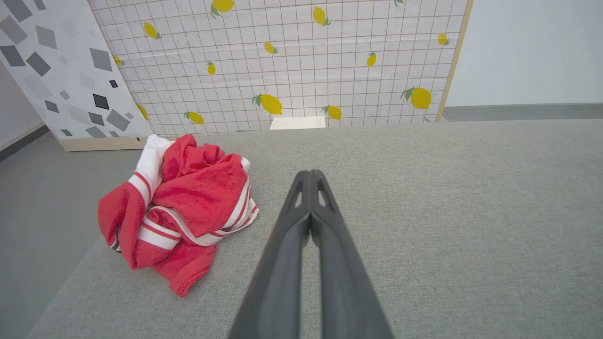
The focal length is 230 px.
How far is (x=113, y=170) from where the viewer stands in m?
1.035

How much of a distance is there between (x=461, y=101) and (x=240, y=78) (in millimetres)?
1011

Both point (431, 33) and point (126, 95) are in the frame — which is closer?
point (431, 33)

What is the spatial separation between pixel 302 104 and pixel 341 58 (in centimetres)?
22.6

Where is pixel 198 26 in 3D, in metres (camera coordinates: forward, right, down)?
(0.773, -0.352, -0.458)

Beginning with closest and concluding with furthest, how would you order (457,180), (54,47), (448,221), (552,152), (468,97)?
(448,221) → (457,180) → (552,152) → (54,47) → (468,97)

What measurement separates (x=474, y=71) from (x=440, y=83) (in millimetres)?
292

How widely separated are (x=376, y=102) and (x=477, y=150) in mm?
610

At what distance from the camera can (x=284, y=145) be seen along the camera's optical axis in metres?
0.397

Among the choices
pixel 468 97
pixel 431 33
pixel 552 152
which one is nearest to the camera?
pixel 552 152

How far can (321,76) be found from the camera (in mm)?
855

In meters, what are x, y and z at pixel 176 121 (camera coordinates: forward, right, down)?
(1.014, -0.554, -0.173)

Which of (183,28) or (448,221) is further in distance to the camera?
(183,28)

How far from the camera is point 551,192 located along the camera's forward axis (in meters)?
0.260

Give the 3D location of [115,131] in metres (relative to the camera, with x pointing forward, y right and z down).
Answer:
(1.069, -0.886, -0.137)

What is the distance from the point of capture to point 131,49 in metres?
0.829

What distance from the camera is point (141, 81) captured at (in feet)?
2.972

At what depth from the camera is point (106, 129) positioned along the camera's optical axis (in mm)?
1066

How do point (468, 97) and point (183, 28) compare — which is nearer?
point (183, 28)

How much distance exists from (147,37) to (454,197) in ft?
3.369

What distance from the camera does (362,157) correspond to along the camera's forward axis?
1.137 feet

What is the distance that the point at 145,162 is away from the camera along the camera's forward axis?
24.3 centimetres

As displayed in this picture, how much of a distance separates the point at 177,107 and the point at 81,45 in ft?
1.302
